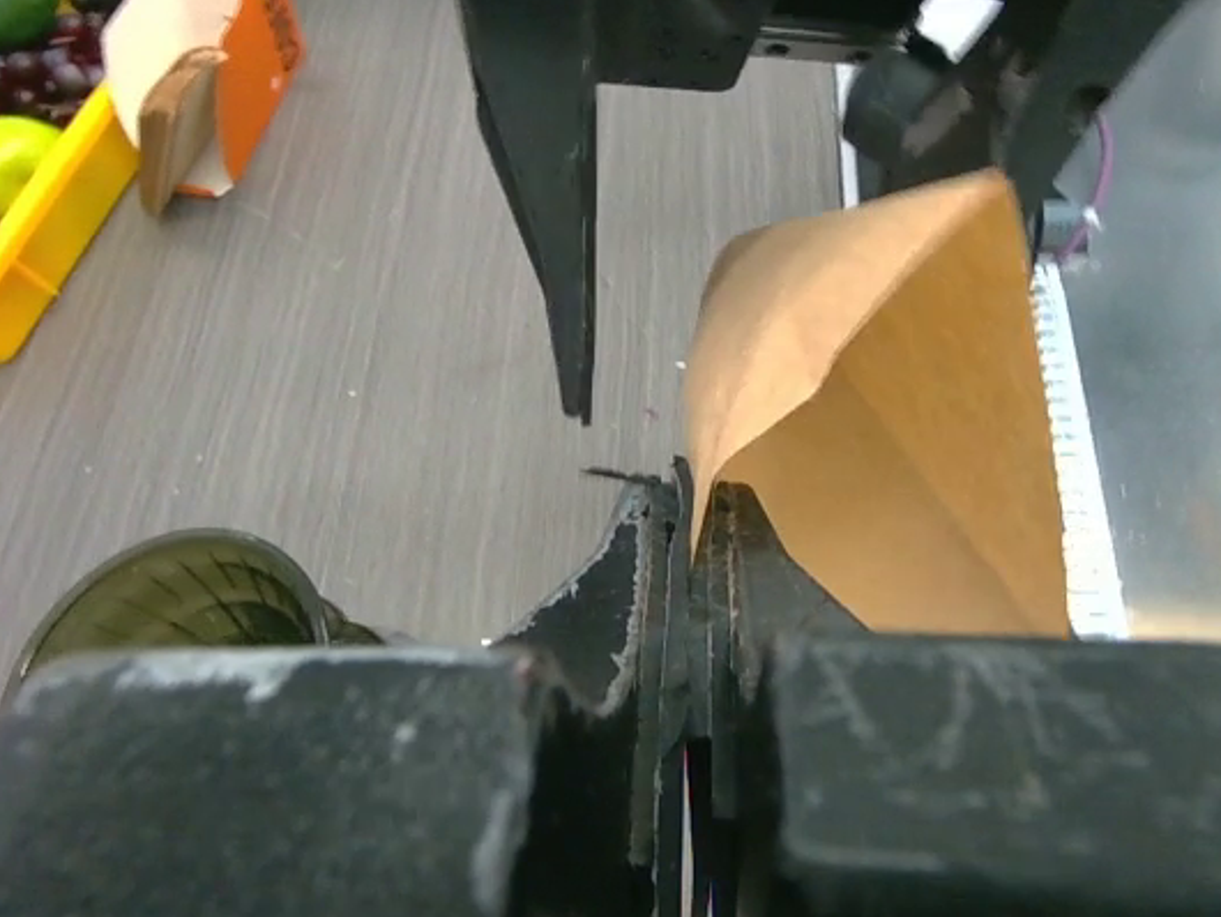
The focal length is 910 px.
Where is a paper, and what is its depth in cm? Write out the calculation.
Location: (878, 372)
Endpoints: (688, 431), (1044, 402)
Span in the image = √((1044 − 688)² + (431 − 402)²) = 357 px
Real span ≈ 5.2 cm
Depth = focal length × real span ÷ span in the image = 910 × 5.2 ÷ 357 = 13.3 cm
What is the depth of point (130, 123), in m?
0.564
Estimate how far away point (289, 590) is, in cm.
30.8
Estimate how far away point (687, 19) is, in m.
0.178
